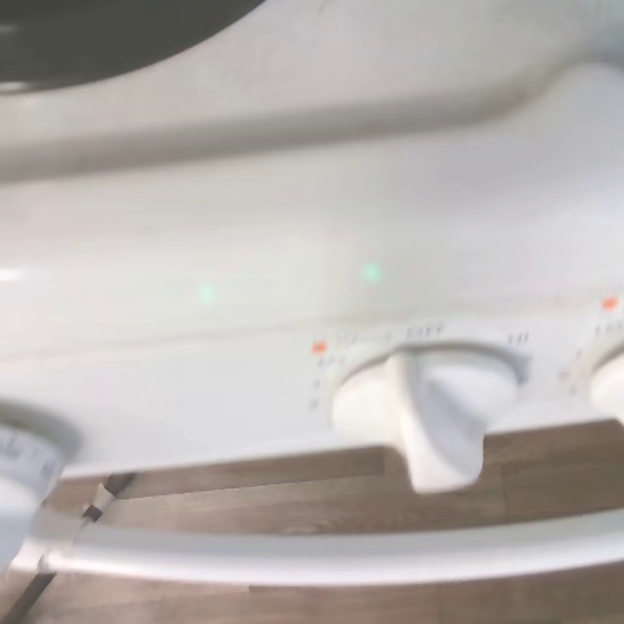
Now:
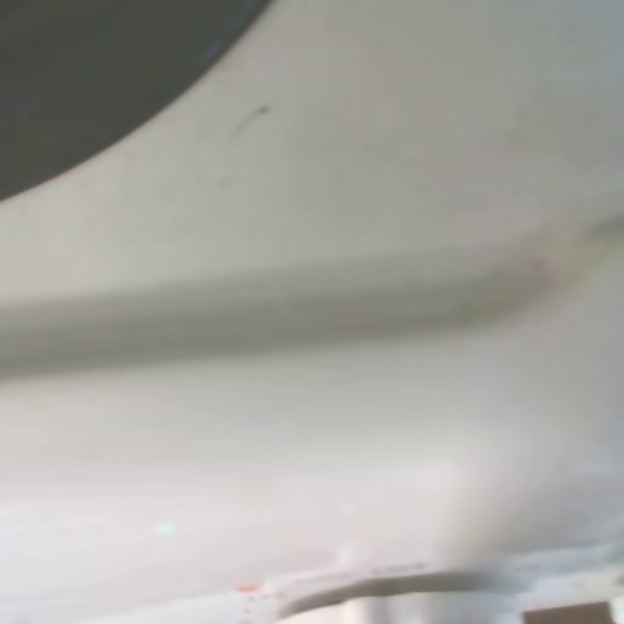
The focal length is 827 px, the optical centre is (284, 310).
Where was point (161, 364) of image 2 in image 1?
[271, 154]
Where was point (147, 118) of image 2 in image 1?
[259, 0]
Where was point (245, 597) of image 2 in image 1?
[317, 357]
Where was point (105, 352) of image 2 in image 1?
[233, 151]
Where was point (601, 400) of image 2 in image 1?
[560, 178]
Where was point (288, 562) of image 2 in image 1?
[349, 307]
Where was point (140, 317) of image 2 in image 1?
[253, 134]
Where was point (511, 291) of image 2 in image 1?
[503, 112]
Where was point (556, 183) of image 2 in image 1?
[537, 44]
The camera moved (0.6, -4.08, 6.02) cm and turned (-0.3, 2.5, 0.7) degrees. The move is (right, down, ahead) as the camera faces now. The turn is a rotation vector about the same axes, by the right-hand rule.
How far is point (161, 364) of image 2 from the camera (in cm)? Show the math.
In image 1: (271, 154)
Lens distortion: small
With the camera's turn undone = (271, 154) rotated by (0.3, -2.5, -0.7) degrees = (233, 150)
Shift in y = 150 - 364 = -214 px
Pixels from centre = 150 - 310 = -160 px
Depth = (focal length · move down - pixels from centre · move ahead) / shift = (827 · (-4.08) - (-160) · 6.02) / (-214) = (-3374.16 - (-963.2)) / (-214) = -2410.96 / (-214) = 11.3 cm
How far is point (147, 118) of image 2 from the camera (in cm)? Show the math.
In image 1: (259, 0)
Lens distortion: small
With the camera's turn undone = (259, 0) rotated by (0.3, -2.5, -0.7) degrees = (219, -5)
Shift in y = -5 - 118 = -123 px
Pixels from centre = -5 - 310 = -315 px
Depth = (focal length · move down - pixels from centre · move ahead) / shift = (827 · (-4.08) - (-315) · 6.02) / (-123) = (-3374.16 - (-1896.3)) / (-123) = -1477.86 / (-123) = 12.0 cm
